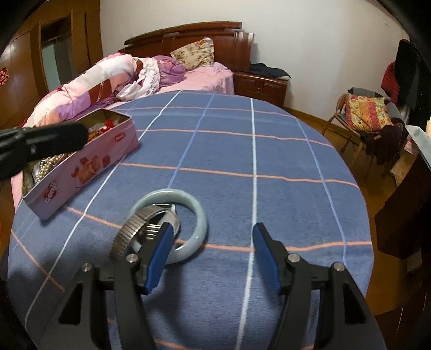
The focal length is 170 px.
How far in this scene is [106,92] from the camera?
747mm

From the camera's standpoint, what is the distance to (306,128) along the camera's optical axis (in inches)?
10.23

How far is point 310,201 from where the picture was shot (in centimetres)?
15.5

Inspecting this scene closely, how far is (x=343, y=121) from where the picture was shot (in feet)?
2.781

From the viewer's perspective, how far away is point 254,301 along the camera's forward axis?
0.096 metres

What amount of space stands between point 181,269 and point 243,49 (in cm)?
183.8

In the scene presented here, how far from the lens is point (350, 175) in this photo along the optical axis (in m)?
0.178

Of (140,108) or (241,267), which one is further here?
(140,108)

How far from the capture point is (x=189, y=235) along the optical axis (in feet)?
0.457

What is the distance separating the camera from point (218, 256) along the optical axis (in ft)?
0.409

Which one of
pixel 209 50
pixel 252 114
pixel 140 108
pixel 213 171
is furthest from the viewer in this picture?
pixel 209 50

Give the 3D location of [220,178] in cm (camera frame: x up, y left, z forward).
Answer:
(0.6, -1.2, 18.5)

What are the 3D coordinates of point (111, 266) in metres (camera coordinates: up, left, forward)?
(-0.045, 0.053, 0.070)

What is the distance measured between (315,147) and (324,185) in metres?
0.082

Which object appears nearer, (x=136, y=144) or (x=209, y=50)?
(x=136, y=144)

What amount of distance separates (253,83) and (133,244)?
166.2 centimetres

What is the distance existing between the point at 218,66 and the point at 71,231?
1741 millimetres
